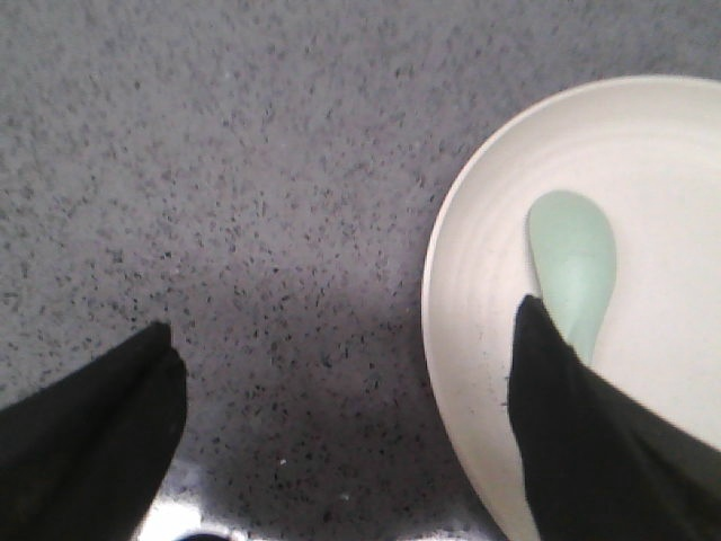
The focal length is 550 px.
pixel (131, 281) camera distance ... 231 mm
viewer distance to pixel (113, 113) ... 260 mm
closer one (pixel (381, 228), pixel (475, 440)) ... pixel (475, 440)
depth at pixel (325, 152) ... 257 mm
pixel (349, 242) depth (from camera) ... 241 mm
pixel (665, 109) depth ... 256 mm
